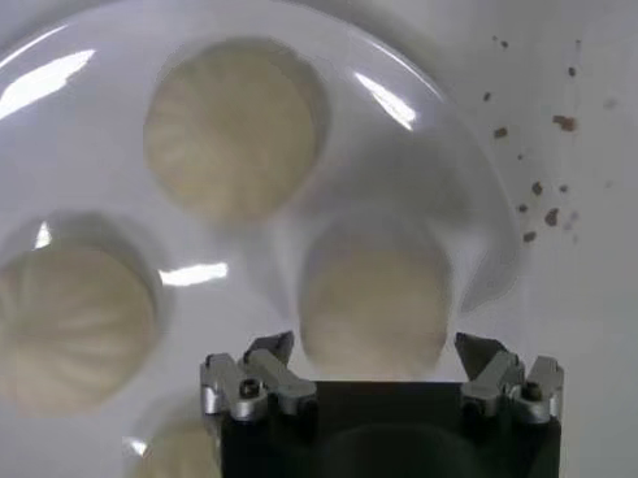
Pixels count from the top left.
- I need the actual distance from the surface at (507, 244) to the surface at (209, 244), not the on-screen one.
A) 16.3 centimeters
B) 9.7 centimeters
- A)
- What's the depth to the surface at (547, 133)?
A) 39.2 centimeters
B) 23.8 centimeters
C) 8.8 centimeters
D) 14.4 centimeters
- B)
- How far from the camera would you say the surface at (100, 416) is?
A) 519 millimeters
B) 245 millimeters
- B)
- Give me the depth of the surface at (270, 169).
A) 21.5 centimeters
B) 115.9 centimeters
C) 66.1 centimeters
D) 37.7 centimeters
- A)
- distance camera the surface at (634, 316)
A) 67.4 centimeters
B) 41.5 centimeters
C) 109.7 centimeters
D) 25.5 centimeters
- D)
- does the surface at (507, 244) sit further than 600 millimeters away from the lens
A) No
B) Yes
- A)
